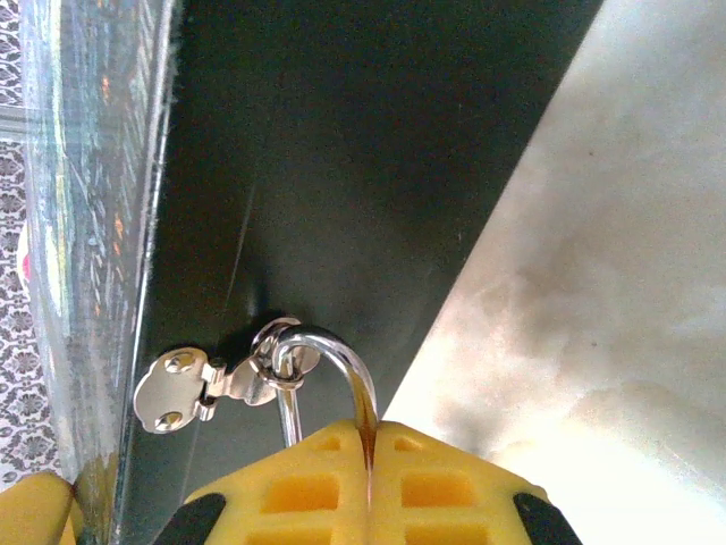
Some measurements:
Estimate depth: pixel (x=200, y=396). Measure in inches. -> 3.7
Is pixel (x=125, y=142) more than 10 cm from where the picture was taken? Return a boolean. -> false
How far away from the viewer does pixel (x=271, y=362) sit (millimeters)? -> 95
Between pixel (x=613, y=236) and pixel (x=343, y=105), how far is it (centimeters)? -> 6.5
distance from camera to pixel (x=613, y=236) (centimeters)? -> 9.6
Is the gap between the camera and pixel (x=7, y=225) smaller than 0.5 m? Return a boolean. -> false
